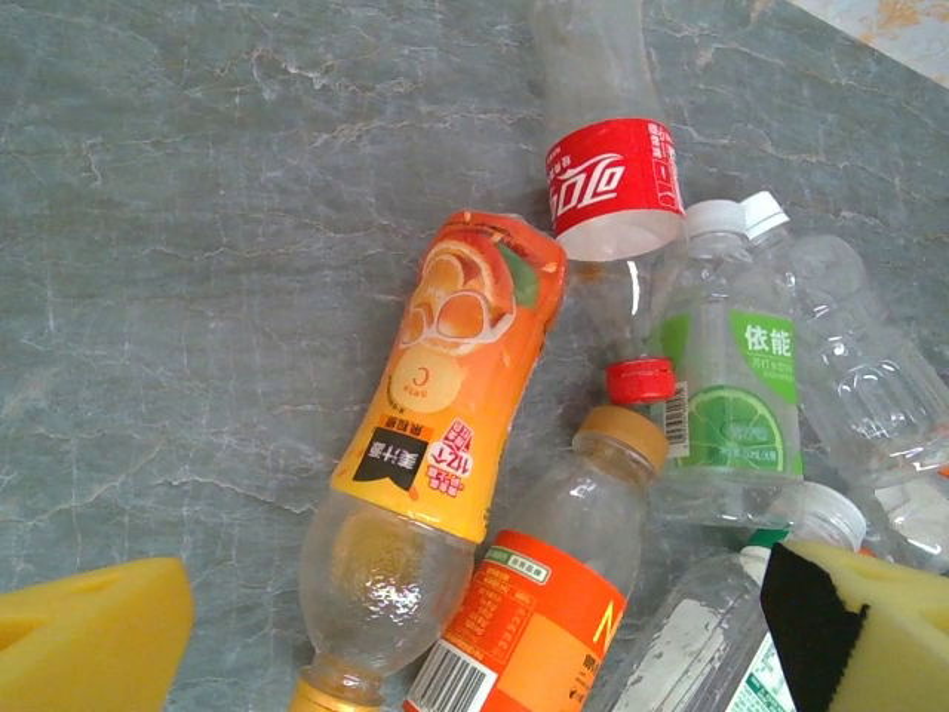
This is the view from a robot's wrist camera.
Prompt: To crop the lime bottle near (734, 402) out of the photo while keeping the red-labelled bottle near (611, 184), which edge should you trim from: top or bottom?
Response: bottom

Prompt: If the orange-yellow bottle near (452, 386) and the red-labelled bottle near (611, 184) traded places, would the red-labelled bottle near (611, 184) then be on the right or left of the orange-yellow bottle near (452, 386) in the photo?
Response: left

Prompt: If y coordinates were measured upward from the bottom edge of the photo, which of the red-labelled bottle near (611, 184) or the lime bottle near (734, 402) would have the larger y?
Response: the red-labelled bottle

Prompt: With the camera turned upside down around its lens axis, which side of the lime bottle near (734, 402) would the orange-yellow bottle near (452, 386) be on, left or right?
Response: right

